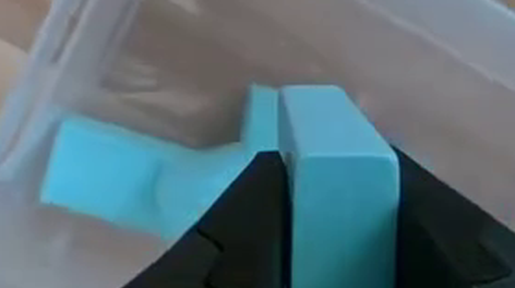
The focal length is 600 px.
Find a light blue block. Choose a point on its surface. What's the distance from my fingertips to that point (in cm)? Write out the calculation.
Where the fingertips would meet: at (326, 174), depth ≈ 10.9 cm
Light blue block: at (340, 159), depth ≈ 8.1 cm
Ahead = object depth - fingertip depth = 8.1 - 10.9 = -2.8 cm
Right of the fingertips ≈ -0.1 cm
Down from the fingertips ≈ -0.7 cm
Straight-line distance = √(ahead² + right² + down²) = √((-2.8)² + (-0.1)² + (-0.7)²) = 2.9 cm
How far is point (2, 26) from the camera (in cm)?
20.9
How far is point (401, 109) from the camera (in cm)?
22.9
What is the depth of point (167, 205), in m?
0.20
